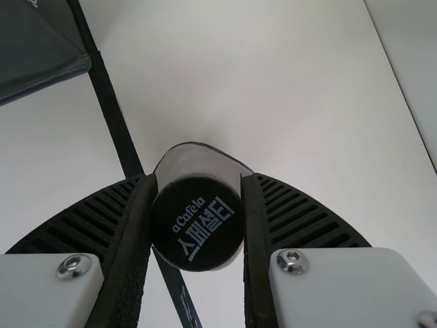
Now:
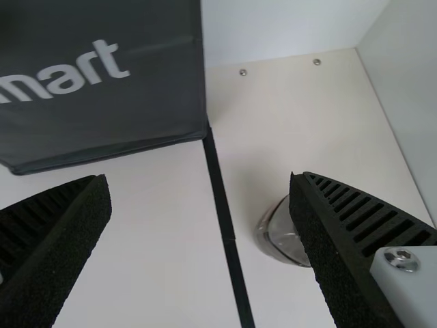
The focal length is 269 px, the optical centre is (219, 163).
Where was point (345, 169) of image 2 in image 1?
[302, 83]
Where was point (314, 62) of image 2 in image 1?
out of view
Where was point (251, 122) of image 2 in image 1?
[158, 33]
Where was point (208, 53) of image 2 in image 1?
out of view
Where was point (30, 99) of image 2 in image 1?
out of view
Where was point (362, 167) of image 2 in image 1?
[325, 76]
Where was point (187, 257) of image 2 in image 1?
hidden
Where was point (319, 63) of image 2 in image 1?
out of view
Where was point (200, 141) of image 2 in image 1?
[85, 74]
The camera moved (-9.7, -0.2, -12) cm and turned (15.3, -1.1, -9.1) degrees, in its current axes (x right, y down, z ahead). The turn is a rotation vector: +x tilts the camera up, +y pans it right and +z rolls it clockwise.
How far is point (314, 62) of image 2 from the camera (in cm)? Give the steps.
In image 1: out of view, so can't triangulate
Estimated depth ≈ 48.7 cm
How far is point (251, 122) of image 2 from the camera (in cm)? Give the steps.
In image 1: (158, 33)
Lens distortion: small
With the camera's turn undone = (158, 33) rotated by (-15.3, 1.1, 9.1) degrees = (182, 107)
Shift in x = 182 - 251 = -69 px
Pixels from centre = 182 - 219 = -37 px
Depth = (focal length × move right - pixels from centre × move ahead) / shift = (269 × (-9.7) - (-37) × (-12)) / (-69) = (-2609.3 - 444) / (-69) = -3053.3 / (-69) = 44.3 cm
